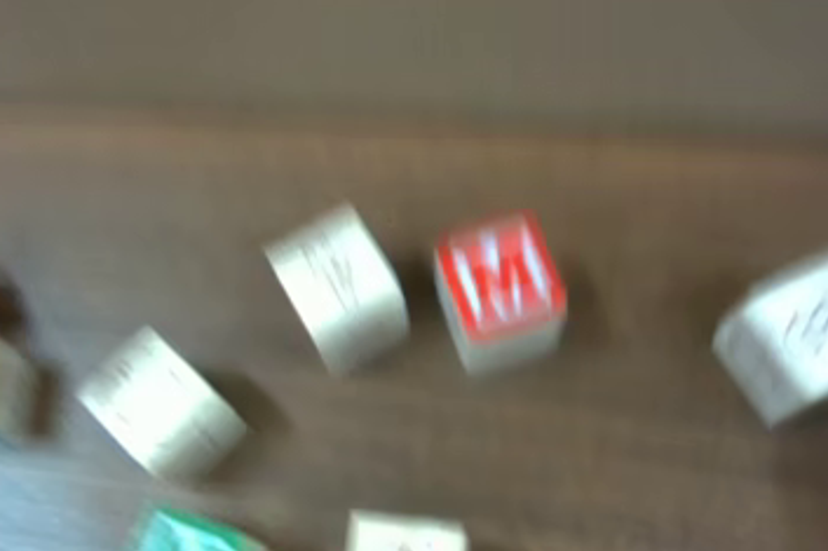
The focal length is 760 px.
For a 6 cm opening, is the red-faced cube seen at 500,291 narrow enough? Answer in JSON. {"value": true}
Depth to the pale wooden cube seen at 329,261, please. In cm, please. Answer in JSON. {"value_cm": 23.8}
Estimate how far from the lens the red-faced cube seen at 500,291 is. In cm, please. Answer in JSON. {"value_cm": 22.5}
